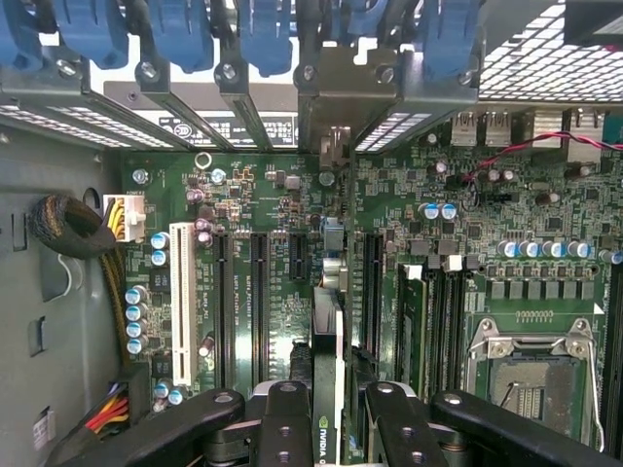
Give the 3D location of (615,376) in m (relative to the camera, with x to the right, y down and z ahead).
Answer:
(0.179, 0.081, 0.222)

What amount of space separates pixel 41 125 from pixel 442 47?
0.449 ft

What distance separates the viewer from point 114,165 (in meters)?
0.20

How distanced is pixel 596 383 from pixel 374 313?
14.1 centimetres

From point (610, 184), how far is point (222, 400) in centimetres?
23.6

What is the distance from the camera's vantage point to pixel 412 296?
195 millimetres

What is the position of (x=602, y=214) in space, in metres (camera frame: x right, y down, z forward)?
(0.166, -0.013, 0.216)

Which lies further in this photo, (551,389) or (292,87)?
(551,389)

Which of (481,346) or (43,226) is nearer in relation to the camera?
(43,226)

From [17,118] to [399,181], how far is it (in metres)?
0.17

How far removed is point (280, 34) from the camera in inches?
3.42

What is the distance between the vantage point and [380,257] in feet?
0.69

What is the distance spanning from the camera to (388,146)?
0.595 ft

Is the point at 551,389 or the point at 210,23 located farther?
the point at 551,389

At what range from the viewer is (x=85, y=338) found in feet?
0.61

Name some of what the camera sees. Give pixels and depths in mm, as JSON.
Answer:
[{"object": "gpu", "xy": [330, 369], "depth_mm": 144}, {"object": "motherboard", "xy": [488, 194], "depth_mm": 208}]

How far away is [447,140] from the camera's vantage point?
0.20 meters

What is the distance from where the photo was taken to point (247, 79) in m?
0.10
